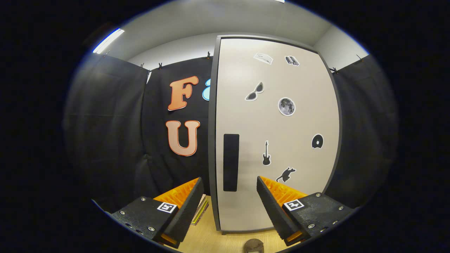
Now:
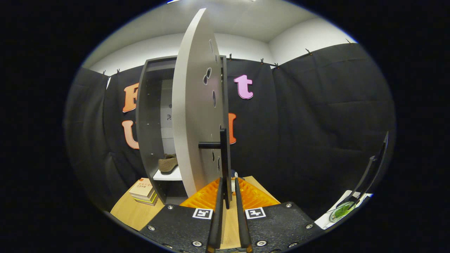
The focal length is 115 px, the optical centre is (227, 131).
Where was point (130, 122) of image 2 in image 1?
[178, 123]
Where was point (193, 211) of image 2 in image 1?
on the gripper
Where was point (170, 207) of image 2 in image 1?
on the gripper
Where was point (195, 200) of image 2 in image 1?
on the gripper
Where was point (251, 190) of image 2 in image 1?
on the gripper
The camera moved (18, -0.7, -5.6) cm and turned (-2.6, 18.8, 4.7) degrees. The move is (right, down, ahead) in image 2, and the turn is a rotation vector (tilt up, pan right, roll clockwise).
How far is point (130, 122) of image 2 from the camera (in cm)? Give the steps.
Same point in image 1: (178, 123)
Lens distortion: too large to triangulate
Depth by eye ≈ 72.5 cm
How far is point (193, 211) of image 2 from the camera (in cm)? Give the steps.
Same point in image 1: it moves with the camera, so can't triangulate
Depth by eye ≈ 6.2 cm
